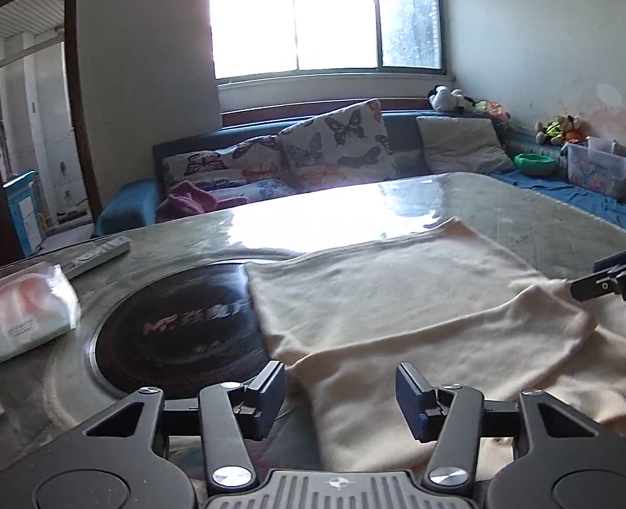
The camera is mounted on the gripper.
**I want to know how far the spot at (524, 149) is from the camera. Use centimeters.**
approx. 209.5 cm

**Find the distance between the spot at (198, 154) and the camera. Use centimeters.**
approx. 175.1 cm

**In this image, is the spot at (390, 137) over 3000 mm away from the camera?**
no

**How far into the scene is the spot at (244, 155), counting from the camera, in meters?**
approx. 1.799 m

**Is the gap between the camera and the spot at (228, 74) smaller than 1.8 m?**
no

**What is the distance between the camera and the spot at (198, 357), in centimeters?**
approx. 28.8 cm

